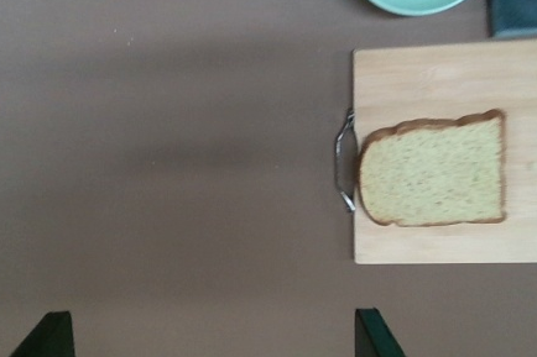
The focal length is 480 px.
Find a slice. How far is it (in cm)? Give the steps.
Pixel: (429, 172)
Edges: (359, 173), (503, 165)
Span in pixels = √((503 − 359)² + (173 − 165)²) = 144 px
Physical span ≈ 14.3 cm
Distance = focal length × physical span / span in pixels = 480 × 14.3 / 144 = 47.7 cm
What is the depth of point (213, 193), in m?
0.531
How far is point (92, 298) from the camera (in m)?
0.591
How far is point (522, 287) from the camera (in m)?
0.519
